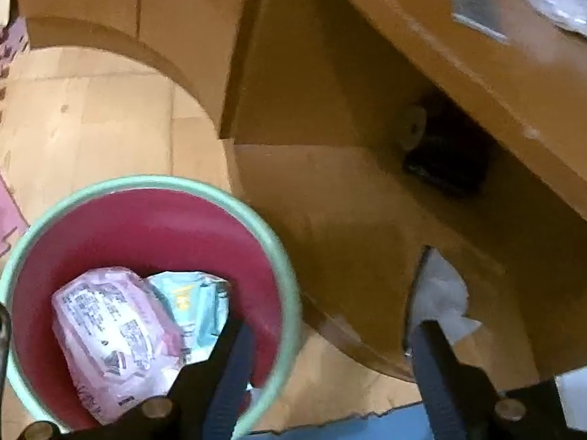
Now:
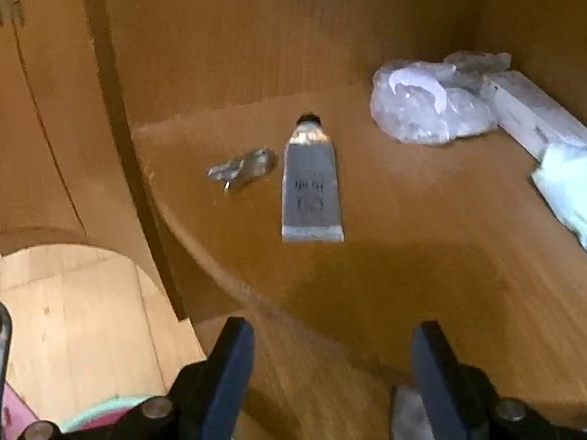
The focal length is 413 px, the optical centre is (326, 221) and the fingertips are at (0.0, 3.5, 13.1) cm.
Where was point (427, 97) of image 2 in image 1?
out of view
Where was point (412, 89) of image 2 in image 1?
out of view
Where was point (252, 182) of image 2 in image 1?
out of view
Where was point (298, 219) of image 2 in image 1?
[467, 14]
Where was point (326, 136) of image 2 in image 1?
out of view
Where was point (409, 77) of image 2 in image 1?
out of view
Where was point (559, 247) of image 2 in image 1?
out of view
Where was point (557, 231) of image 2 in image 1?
out of view
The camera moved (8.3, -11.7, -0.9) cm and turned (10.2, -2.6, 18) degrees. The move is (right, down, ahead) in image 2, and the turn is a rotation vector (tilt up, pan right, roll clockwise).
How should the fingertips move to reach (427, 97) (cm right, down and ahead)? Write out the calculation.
Same point in image 1: out of view, so can't triangulate
Depth by eye ≈ 31.4 cm
Right of the camera ≈ 8.1 cm
Down from the camera ≈ -10.0 cm
From the fingertips = (right, down, depth) - fingertips = (8.1, -10.0, 31.4) - (0.0, 3.5, 13.1) = (8.1, -13.5, 18.3) cm
Would the fingertips close on that exact spot? no
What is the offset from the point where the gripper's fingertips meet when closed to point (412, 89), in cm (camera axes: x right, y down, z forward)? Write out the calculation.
Same point in image 1: out of view, so can't triangulate
Depth by eye ≈ 31.9 cm
Right of the camera ≈ 6.9 cm
Down from the camera ≈ -10.8 cm
From the fingertips = (right, down, depth) - fingertips = (6.9, -10.8, 31.9) - (0.0, 3.5, 13.1) = (6.9, -14.3, 18.8) cm
Would the fingertips close on that exact spot? no
